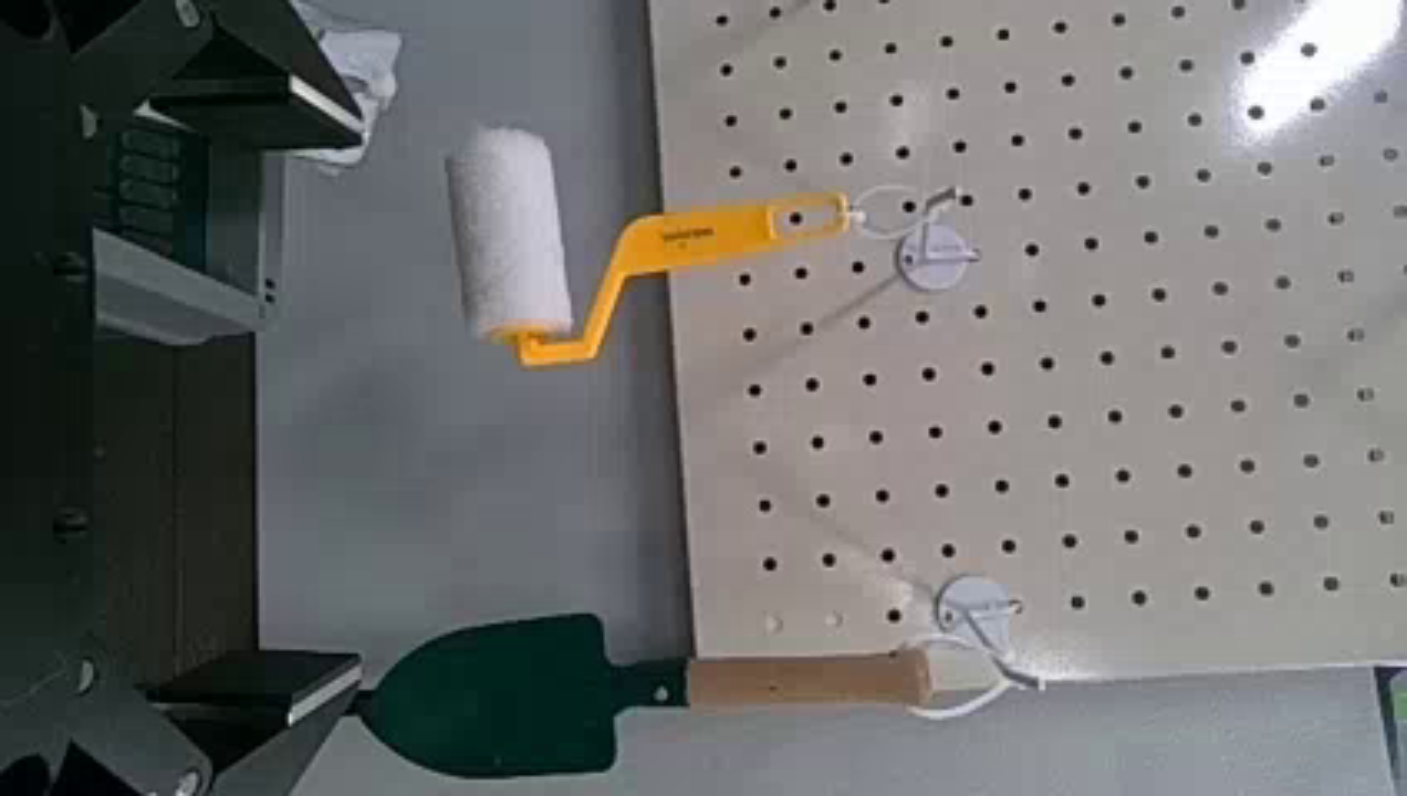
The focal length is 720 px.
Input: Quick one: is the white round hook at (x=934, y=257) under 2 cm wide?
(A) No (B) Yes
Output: (A)
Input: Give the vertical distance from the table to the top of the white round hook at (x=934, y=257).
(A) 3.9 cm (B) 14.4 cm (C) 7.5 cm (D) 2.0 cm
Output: (A)
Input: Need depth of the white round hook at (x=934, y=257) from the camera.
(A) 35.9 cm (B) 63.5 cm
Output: (A)
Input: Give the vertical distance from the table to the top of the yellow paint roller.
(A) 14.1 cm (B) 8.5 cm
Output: (A)
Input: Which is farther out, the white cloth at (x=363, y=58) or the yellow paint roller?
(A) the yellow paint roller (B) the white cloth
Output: (A)
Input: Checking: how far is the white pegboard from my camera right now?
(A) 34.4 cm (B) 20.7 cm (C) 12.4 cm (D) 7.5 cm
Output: (A)
